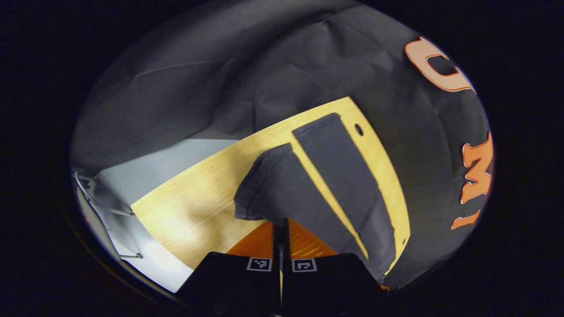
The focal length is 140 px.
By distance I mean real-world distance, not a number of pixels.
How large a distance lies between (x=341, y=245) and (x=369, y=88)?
0.617 meters

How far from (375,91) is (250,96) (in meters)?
0.561

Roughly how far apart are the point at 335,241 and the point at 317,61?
679 millimetres

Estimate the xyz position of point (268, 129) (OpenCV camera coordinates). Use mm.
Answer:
(-25, -65, 245)

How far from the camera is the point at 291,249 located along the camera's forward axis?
81mm

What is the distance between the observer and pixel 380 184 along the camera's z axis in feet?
1.304

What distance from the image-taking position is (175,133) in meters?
0.581

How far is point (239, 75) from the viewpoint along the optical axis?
451mm

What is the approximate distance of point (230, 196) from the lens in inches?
7.33

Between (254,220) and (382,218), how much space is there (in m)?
0.408

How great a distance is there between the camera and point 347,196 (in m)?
0.291

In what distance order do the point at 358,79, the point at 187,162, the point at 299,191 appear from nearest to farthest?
1. the point at 299,191
2. the point at 358,79
3. the point at 187,162

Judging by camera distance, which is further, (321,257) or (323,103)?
(323,103)

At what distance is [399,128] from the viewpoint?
0.411 metres

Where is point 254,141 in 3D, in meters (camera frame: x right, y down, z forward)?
(-0.045, -0.038, 0.226)

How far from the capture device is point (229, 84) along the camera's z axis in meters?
0.476

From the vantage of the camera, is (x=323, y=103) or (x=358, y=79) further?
(x=323, y=103)

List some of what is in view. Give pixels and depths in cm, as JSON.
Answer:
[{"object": "black booth wall", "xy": [220, 66], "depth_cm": 34.8}, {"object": "hemmed cuff", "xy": [259, 176], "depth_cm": 21.0}]
